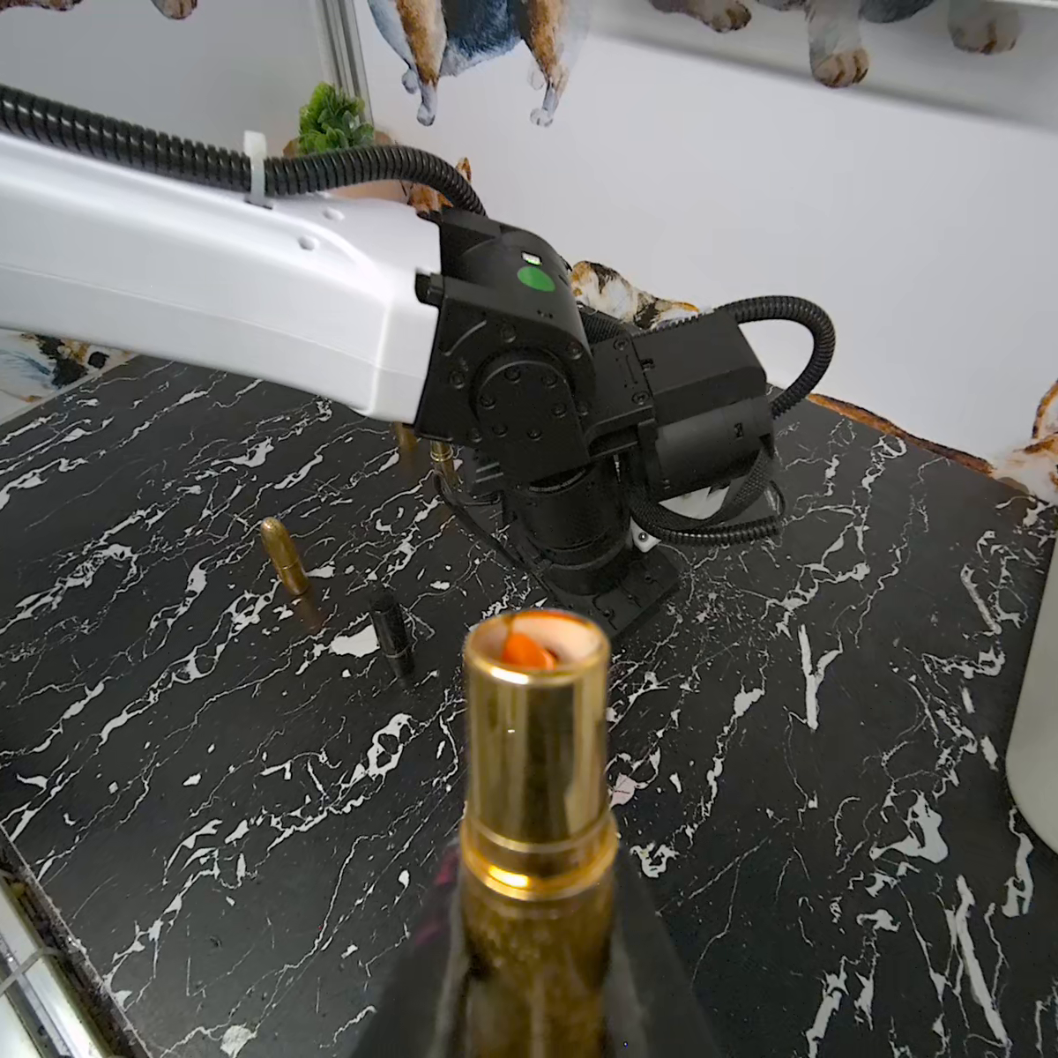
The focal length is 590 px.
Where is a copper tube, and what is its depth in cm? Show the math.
Position in the image: (539, 835)
Edges: (460, 834), (616, 834)
Apparent size = 616 - 460 = 156 px
True size ≈ 1.8 cm
Depth = focal length · true size / apparent size = 590 · 1.8 / 156 = 6.8 cm
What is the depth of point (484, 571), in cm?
48.4
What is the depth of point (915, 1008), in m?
0.310
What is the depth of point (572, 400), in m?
0.216
